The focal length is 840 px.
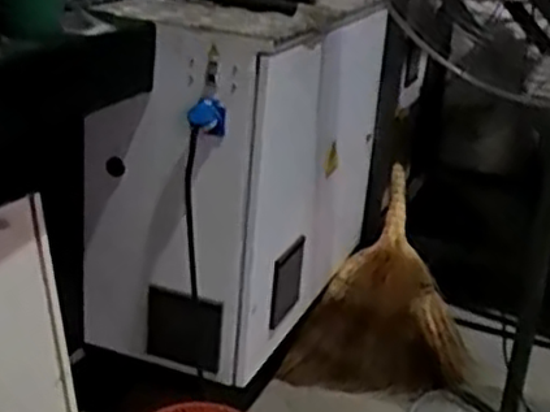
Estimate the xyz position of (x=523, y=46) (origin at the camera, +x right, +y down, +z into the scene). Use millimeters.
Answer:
(694, -447, 2377)

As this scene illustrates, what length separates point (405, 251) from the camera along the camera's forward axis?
2023mm

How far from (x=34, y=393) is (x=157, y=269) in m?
0.33

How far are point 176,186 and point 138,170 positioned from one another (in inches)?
4.11

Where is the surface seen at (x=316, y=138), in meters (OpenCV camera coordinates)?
(0.081, -0.132, 1.645)

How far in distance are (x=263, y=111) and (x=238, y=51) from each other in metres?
0.10

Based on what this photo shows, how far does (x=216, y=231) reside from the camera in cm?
143.2

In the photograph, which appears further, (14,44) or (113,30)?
(113,30)

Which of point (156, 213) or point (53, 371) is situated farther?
point (156, 213)

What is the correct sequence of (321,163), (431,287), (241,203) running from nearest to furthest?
1. (241,203)
2. (321,163)
3. (431,287)

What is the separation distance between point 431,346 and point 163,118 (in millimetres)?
884

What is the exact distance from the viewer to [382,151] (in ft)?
7.30

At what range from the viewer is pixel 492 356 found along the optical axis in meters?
1.92

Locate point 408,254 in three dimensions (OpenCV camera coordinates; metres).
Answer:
(0.318, 0.114, 2.017)

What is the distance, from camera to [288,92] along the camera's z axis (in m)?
1.42

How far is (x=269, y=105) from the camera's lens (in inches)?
53.67

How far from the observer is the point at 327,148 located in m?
1.73

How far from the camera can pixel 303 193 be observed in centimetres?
165.1

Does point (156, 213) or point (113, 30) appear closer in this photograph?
point (113, 30)

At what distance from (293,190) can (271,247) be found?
13.5 cm

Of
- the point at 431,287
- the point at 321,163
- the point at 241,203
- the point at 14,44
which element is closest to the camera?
the point at 14,44

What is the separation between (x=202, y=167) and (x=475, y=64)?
4.090 feet

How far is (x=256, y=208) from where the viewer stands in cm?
145.7
